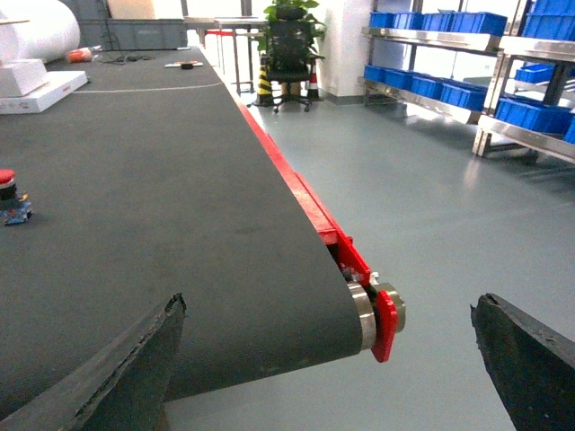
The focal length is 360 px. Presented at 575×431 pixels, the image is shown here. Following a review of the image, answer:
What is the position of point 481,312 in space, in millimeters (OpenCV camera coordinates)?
(51, 25, 99)

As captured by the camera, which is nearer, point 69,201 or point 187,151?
point 69,201

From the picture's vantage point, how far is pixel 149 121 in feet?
3.474

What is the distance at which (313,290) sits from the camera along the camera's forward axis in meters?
0.439

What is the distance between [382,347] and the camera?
1.453ft

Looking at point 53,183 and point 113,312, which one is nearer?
point 113,312

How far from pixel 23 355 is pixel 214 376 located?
18.7cm

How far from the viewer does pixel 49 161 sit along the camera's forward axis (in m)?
0.796

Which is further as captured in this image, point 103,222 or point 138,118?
point 138,118

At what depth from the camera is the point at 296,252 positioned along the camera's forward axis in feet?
1.643

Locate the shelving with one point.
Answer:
(448, 40)

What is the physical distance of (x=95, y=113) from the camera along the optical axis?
1132 millimetres

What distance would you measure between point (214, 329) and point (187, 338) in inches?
1.13

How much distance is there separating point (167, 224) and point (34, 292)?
19.2 centimetres

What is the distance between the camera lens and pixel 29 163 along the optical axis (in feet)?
2.554

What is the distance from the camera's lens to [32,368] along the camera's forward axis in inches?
13.53

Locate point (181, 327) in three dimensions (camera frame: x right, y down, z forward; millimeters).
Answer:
(-31, 29, 100)

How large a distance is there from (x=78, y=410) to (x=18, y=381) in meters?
0.368
